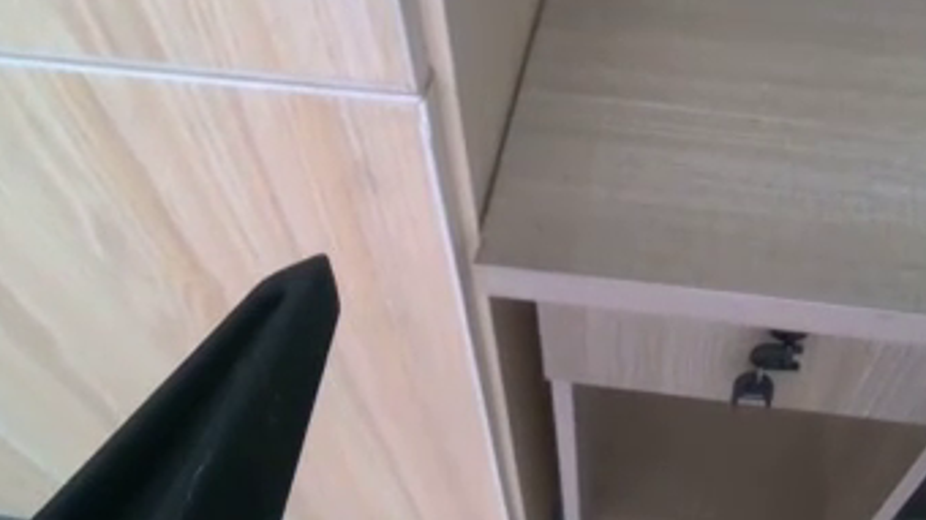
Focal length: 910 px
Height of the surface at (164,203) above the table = 1.7cm
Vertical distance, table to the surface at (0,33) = 11.9cm
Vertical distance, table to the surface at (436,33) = 13.0cm
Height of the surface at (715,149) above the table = 0.0cm
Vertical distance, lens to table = 37.8cm
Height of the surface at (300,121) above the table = 8.7cm
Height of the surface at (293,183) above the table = 4.5cm
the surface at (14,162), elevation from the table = 3.6cm
